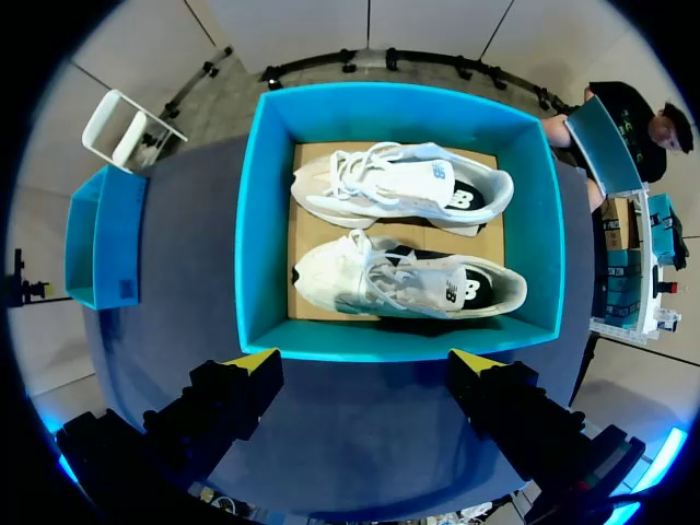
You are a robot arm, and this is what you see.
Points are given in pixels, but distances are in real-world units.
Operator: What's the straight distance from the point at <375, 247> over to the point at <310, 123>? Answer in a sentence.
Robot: The estimated distance from the point at <310, 123> to the point at <375, 247> is 8.0 inches.
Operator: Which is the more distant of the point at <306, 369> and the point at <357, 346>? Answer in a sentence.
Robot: In this photo, of the point at <306, 369> and the point at <357, 346>, the more distant one is the point at <306, 369>.
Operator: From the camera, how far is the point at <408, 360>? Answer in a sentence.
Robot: As far as I can tell, the point at <408, 360> is 8.0 inches from the camera.
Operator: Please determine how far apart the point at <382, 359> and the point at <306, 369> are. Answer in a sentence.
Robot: Between the point at <382, 359> and the point at <306, 369>, the distance is 7.7 inches.
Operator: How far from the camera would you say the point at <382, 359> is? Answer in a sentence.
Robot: In camera coordinates, the point at <382, 359> has a depth of 8.0 inches.
